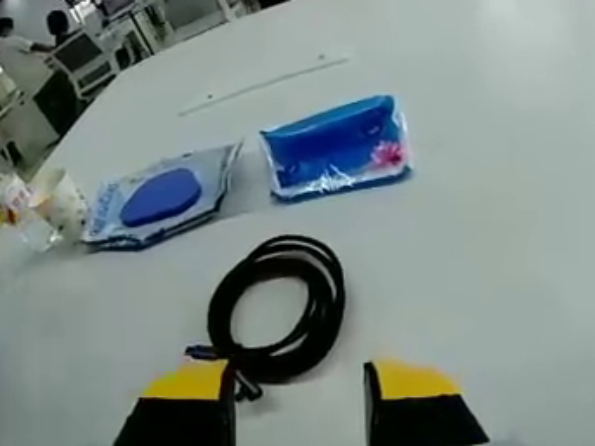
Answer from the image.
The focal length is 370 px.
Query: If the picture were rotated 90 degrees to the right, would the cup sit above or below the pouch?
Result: above
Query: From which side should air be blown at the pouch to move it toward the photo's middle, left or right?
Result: left
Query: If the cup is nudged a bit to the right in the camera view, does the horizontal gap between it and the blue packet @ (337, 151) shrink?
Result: yes
